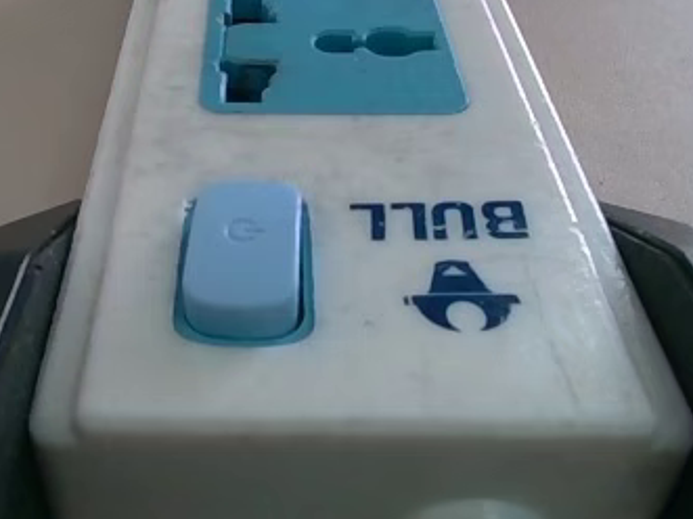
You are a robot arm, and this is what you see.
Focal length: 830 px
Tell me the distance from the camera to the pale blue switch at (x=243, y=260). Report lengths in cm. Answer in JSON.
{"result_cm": 7.5}
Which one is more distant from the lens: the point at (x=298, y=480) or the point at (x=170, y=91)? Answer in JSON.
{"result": "point at (x=170, y=91)"}
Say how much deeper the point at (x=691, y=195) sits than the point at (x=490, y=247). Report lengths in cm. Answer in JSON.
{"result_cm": 6.2}
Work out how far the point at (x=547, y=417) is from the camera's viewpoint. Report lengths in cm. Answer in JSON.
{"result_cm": 7.0}
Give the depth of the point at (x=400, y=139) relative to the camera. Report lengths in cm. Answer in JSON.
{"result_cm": 9.4}
